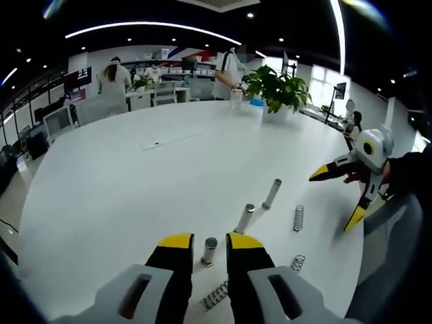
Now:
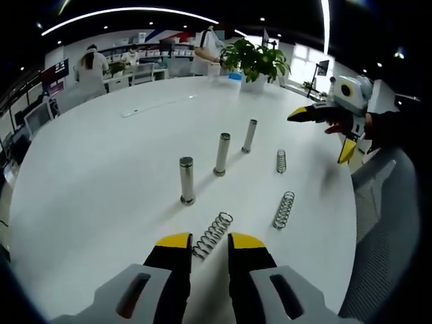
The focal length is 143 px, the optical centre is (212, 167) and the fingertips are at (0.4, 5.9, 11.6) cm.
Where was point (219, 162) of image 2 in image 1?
[240, 227]
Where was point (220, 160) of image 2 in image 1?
[241, 226]
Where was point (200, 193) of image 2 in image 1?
[219, 254]
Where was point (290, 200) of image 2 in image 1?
[300, 263]
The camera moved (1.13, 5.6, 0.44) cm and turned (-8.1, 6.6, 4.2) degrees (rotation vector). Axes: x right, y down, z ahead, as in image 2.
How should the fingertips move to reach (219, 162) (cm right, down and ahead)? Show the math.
Same point in image 1: (240, 227)
Lens distortion: too large to triangulate
Estimated depth ≈ 17.9 cm
Right of the camera = (x - centre x) * depth / focal length = (219 - 212) * 17.9 / 143 = 0.9 cm
Down from the camera = (y - centre y) * depth / focal length = (162 - 167) * 17.9 / 143 = -0.6 cm
From the fingertips = (right, down, depth) - fingertips = (0.9, -0.6, 17.9) - (0.4, 5.9, 11.6) = (0.5, -6.5, 6.3) cm
If I closed now, would that point be between the fingertips? no
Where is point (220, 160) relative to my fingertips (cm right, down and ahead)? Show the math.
Same point in image 1: (241, 226)
Lens distortion: too large to triangulate
Estimated depth ≈ 17.6 cm
Right of the camera = (x - centre x) * depth / focal length = (220 - 212) * 17.6 / 143 = 1.0 cm
Down from the camera = (y - centre y) * depth / focal length = (160 - 167) * 17.6 / 143 = -0.9 cm
From the fingertips = (right, down, depth) - fingertips = (1.0, -0.9, 17.6) - (0.4, 5.9, 11.6) = (0.6, -6.8, 6.0) cm
If I closed now, would that point be between the fingertips? no
